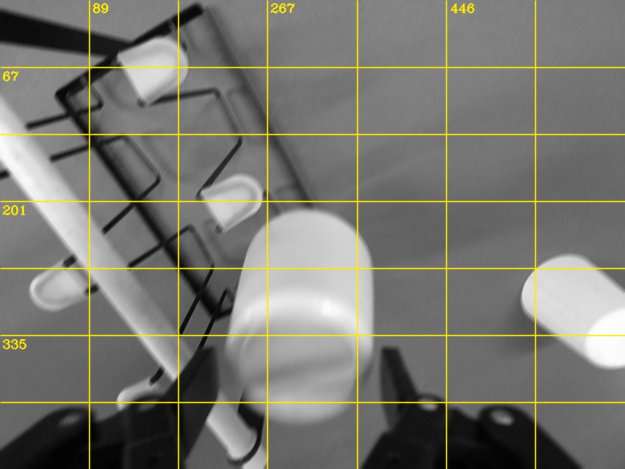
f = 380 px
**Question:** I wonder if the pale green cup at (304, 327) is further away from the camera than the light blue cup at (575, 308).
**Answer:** no

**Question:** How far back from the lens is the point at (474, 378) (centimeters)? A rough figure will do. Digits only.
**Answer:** 41

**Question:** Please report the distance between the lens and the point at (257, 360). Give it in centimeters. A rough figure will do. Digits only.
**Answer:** 13

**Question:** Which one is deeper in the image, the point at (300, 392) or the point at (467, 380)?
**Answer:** point at (467, 380)

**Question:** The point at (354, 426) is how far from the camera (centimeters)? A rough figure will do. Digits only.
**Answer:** 42

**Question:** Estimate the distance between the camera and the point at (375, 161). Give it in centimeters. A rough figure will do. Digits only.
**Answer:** 32

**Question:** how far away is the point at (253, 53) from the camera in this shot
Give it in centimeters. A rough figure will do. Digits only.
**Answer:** 29

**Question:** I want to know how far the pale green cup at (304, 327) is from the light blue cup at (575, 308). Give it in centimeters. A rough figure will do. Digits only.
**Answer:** 29

